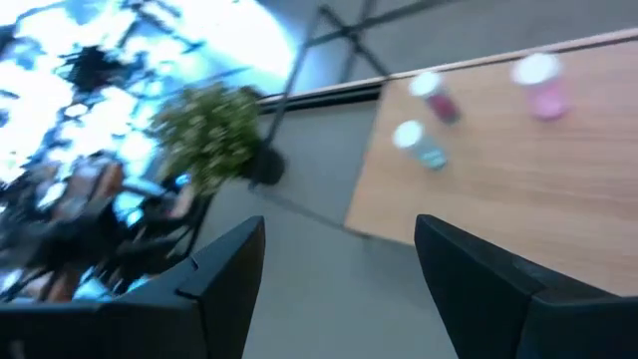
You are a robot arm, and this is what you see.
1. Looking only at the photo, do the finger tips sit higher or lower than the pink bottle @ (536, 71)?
In the photo, the finger tips appear lower than the pink bottle @ (536, 71).
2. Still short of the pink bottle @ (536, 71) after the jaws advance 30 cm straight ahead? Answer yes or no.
No
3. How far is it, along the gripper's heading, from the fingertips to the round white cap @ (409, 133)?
Still 18.8 cm.
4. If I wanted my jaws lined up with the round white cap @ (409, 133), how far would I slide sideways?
About 6.9 cm right, I think.
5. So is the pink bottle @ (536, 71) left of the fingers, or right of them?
Pretty sure it's right.
